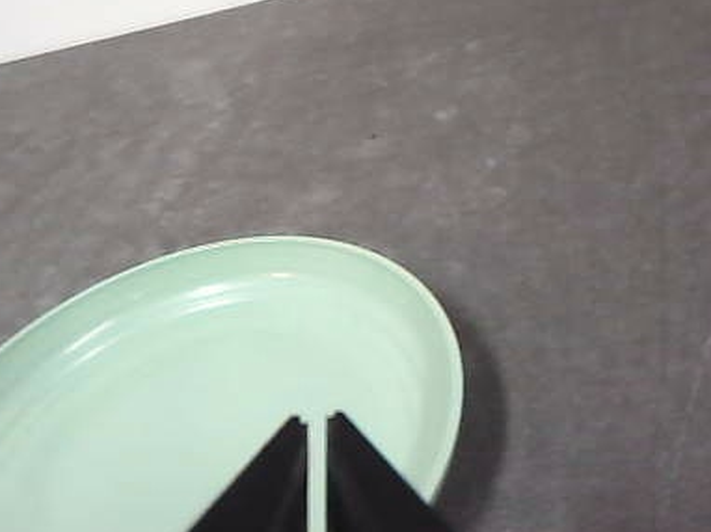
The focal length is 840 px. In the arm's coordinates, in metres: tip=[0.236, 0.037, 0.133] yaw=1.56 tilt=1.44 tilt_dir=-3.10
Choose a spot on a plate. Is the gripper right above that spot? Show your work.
Plate: at (133, 439)
Spot straight below the gripper: below the image
Gap right in the image ≈ -0.109 m
Gap up in the image ≈ 0.143 m
Image right, in the arm's axes = (cos(yaw), sin(yaw)) = (cos(1.56), sin(1.56)) = (0.011, 1.000)
Image up, in the arm's axes = (-sin(yaw), cos(yaw)) = (-1.000, 0.011)
Move = gap right × image right + gap up × image up = -0.109 × (0.011, 1.000) + 0.143 × (-1.000, 0.011) = (-0.144, -0.107) m
Goal = tip + move = (0.236, 0.037) + (-0.144, -0.107) = (0.092, -0.070) m
Distance to move = √((-0.144)² + (-0.107)²) = 0.179 m
Lined up (within 0.02 m)? 0.179 ≥ 0.02, so no
